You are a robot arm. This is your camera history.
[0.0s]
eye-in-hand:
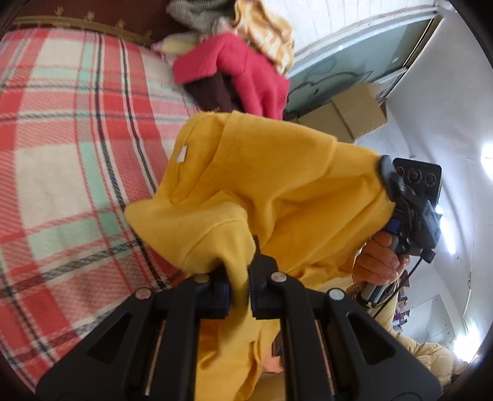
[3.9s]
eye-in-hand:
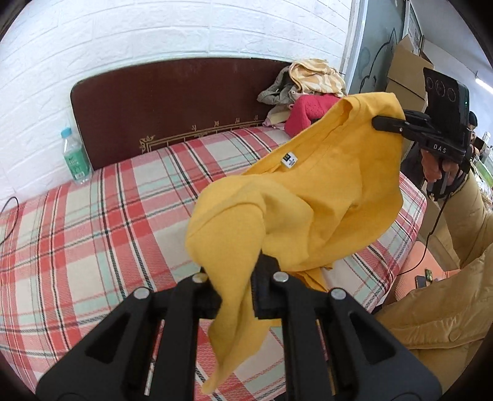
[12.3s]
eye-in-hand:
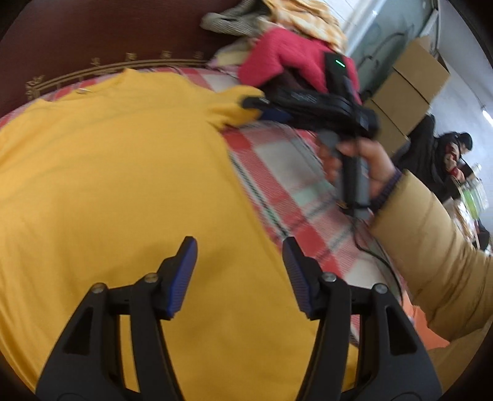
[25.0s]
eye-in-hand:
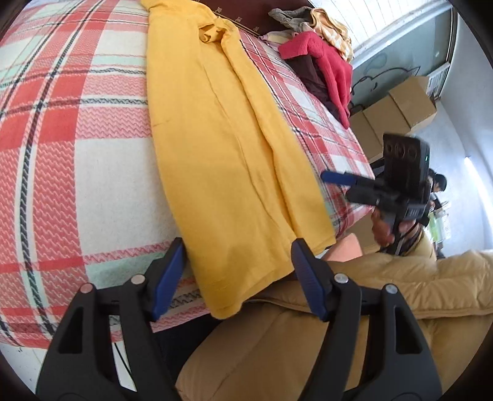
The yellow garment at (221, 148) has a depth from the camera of 16.9 centimeters.
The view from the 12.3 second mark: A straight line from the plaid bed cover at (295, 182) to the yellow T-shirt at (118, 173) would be 21.5 centimeters long.
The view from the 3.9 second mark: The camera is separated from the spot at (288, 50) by 50.9 centimeters.
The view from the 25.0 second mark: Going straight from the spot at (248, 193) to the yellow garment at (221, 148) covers 4.8 centimeters.
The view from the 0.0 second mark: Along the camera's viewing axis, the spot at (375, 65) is 83.4 centimeters out.
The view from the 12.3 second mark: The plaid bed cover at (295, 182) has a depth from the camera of 25.2 centimeters.
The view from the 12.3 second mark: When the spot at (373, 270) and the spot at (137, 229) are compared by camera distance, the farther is the spot at (373, 270).
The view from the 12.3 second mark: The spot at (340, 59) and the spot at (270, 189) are 20.3 centimeters apart.
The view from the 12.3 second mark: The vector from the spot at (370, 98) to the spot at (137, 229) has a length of 134.5 centimeters.
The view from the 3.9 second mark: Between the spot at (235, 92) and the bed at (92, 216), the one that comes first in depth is the bed at (92, 216).
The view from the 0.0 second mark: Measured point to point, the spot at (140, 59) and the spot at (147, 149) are 20.6 centimeters apart.
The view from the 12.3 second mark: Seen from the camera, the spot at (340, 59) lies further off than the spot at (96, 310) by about 12.5 centimeters.
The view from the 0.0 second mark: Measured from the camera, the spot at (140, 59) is 25.0 centimeters away.
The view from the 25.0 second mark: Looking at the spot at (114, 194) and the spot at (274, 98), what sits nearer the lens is the spot at (114, 194).
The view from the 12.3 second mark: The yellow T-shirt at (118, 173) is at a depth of 15.2 centimeters.
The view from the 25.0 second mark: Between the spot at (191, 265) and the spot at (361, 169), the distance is 58.5 centimeters.
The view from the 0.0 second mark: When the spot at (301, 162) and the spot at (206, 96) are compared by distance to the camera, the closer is the spot at (301, 162).
